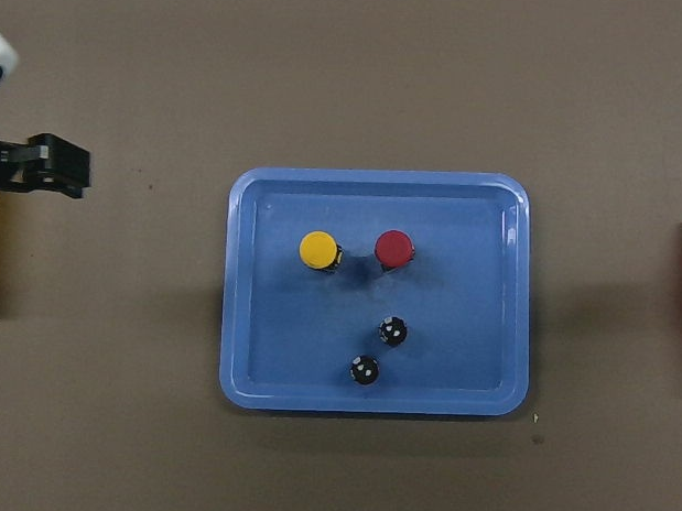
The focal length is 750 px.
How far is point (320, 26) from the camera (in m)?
0.89
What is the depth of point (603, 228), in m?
0.86
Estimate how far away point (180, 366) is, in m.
0.84
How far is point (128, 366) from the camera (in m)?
0.84
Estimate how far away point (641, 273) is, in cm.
85.1
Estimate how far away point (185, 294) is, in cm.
85.0
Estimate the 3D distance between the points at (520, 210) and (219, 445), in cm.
42.3
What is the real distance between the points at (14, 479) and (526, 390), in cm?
56.6
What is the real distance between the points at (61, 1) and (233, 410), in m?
0.52
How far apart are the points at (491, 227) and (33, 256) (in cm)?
51.7
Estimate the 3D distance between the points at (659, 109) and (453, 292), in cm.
32.3
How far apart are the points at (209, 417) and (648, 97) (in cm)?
62.1
